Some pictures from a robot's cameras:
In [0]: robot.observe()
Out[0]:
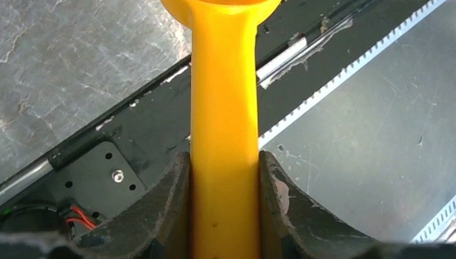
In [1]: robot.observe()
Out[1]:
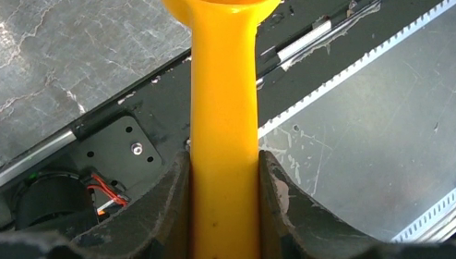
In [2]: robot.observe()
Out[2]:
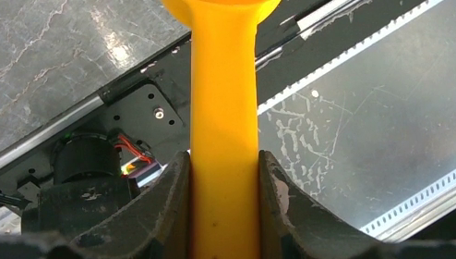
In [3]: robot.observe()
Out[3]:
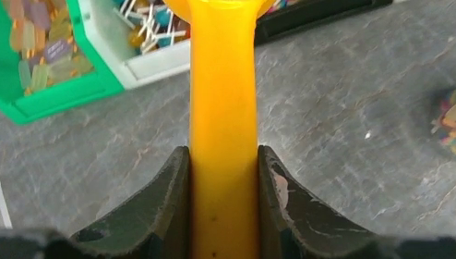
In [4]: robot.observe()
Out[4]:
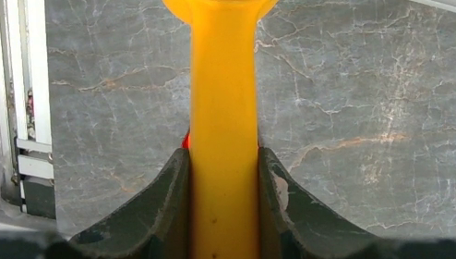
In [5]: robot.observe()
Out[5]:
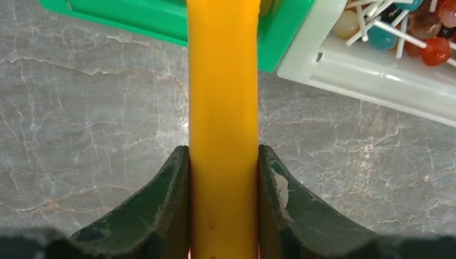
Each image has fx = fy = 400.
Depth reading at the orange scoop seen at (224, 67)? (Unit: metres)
about 0.125 meters
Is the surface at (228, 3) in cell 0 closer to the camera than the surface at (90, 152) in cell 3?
yes
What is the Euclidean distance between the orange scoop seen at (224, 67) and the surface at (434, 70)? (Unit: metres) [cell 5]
about 0.121 meters
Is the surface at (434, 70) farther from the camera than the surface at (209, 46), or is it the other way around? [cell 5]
the surface at (434, 70)
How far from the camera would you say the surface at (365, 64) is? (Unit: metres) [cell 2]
about 0.470 meters
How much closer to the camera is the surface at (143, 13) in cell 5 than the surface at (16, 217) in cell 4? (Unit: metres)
0.228 meters
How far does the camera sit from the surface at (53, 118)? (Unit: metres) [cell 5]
about 0.251 meters
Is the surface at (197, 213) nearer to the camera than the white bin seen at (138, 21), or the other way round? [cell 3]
the surface at (197, 213)
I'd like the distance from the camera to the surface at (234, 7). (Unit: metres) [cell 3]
about 0.143 meters
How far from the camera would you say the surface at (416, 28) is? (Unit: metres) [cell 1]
about 0.478 meters
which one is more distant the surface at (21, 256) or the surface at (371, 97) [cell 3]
the surface at (371, 97)
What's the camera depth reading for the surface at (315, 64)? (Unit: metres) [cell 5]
about 0.181 meters
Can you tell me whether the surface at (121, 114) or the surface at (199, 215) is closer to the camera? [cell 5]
the surface at (199, 215)
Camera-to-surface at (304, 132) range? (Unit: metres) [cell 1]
about 0.472 meters
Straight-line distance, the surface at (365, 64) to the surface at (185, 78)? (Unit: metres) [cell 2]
about 0.219 meters
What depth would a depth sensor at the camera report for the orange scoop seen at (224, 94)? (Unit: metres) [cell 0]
about 0.133 meters
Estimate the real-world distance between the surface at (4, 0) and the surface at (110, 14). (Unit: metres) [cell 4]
about 0.118 meters
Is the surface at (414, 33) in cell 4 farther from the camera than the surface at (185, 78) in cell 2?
no
